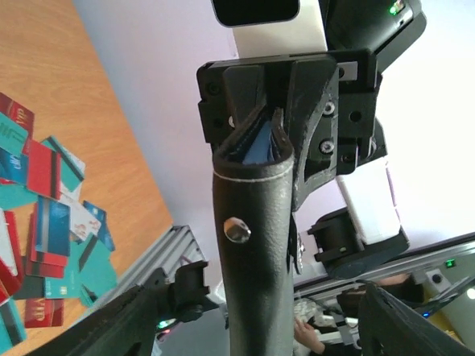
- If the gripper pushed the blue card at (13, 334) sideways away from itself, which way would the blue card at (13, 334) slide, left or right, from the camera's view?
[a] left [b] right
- a
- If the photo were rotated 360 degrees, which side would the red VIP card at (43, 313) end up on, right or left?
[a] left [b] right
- a
